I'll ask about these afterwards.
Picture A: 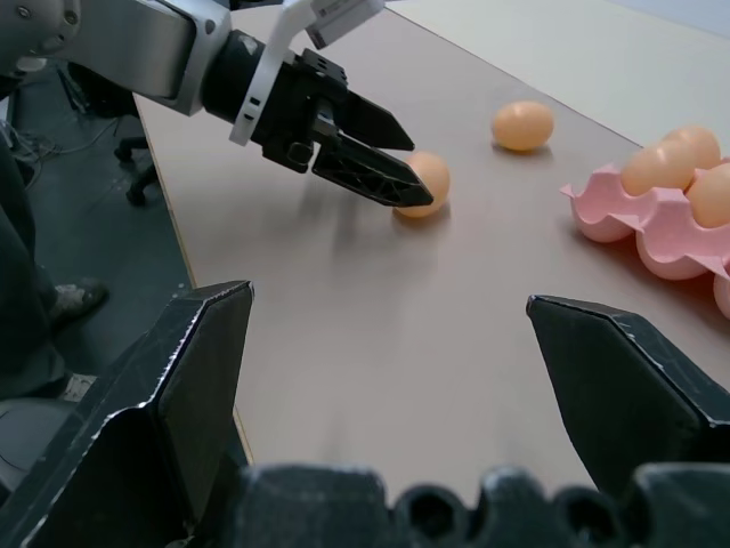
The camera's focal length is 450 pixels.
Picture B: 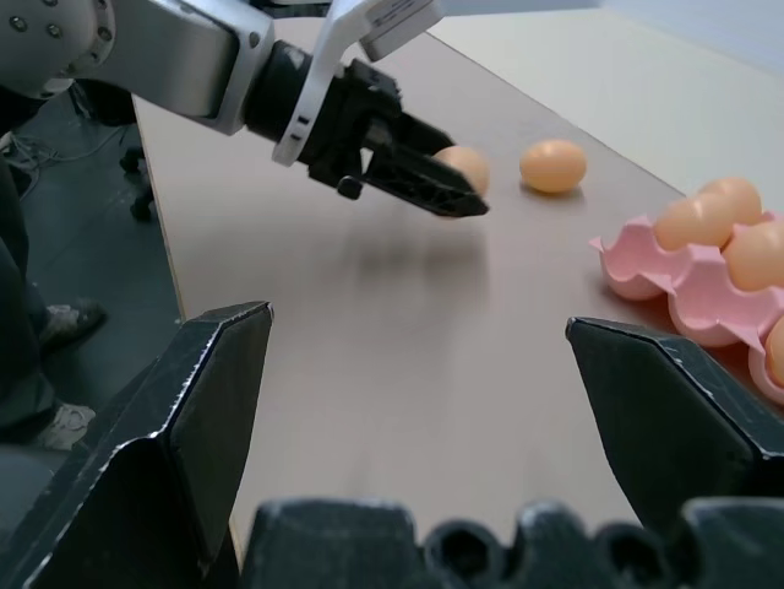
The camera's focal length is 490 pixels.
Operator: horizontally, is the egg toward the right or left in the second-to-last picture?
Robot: right
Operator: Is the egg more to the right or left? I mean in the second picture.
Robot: right
